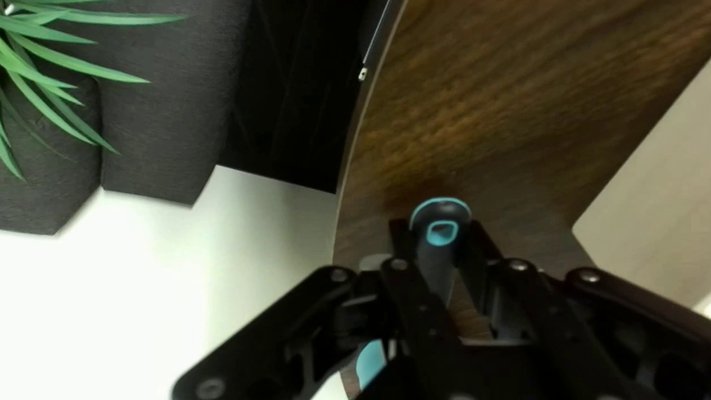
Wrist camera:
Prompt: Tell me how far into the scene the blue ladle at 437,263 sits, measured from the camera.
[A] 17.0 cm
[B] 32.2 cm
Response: [A] 17.0 cm

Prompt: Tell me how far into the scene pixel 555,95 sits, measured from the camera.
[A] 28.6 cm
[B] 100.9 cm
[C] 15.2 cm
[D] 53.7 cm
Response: [C] 15.2 cm

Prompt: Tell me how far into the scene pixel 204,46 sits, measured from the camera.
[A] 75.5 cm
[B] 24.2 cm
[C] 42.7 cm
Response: [A] 75.5 cm

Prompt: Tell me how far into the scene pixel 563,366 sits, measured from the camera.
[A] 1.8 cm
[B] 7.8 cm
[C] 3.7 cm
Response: [B] 7.8 cm

